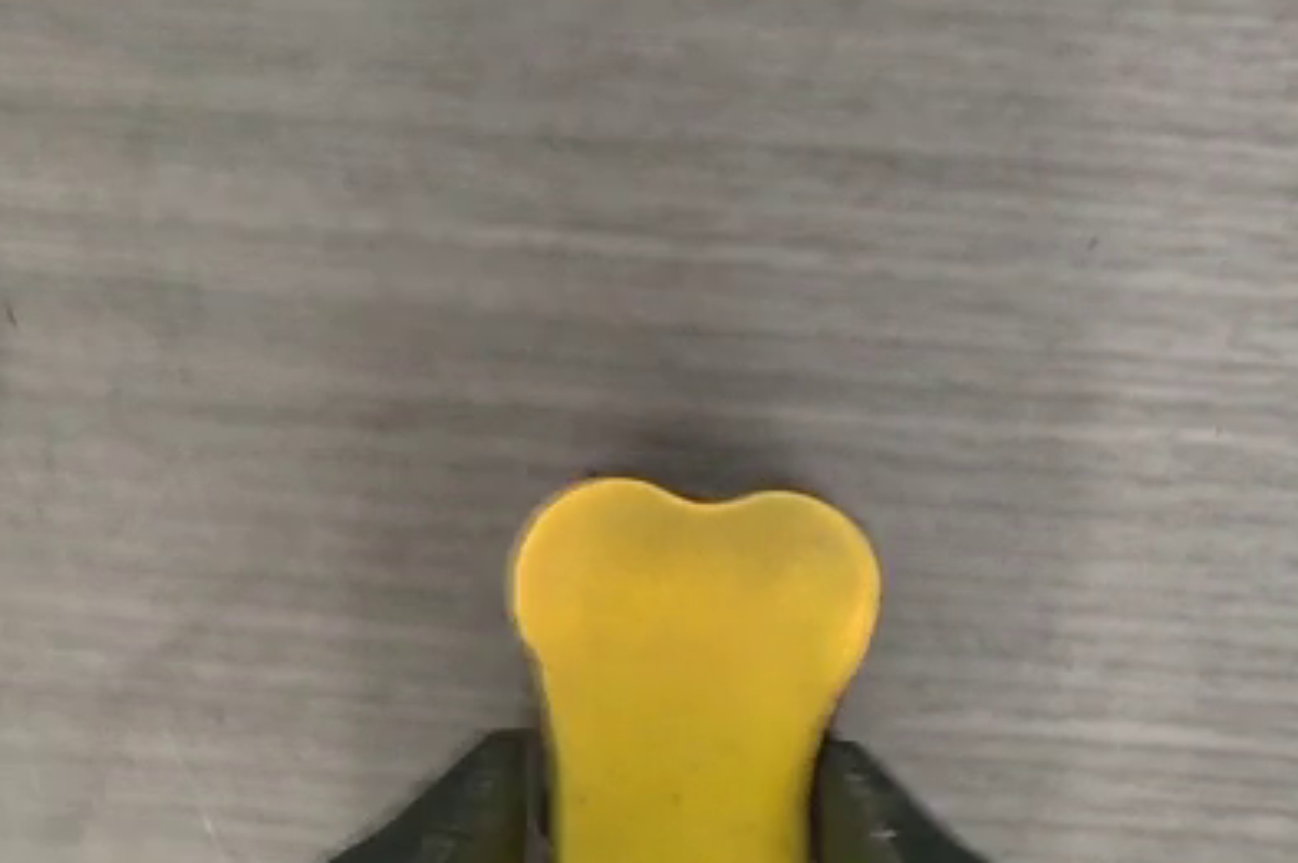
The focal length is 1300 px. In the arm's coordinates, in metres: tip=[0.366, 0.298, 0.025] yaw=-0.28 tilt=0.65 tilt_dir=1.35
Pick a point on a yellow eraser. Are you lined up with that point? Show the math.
Yellow eraser: pixel (693, 594)
Spot straight below the gripper: (665, 763)
Gap right in the picture: about 0.003 m
Gap up in the picture: about 0.024 m
Picture right, in the arm's axes = (cos(yaw), sin(yaw)) = (cos(-0.28), sin(-0.28)) = (0.961, -0.276)
Picture up, in the arm's axes = (-sin(yaw), cos(yaw)) = (0.276, 0.961)
Move = gap right * picture right + gap up * picture up = 0.003 * (0.961, -0.276) + 0.024 * (0.276, 0.961) = (0.010, 0.022) m
Goal = tip + move = (0.366, 0.298) + (0.010, 0.022) = (0.376, 0.320) m
Length of the move = sqrt(0.010^2 + 0.022^2) = 0.024 m
Lined up (within 0.02 m)? 0.024 >= 0.02, so no
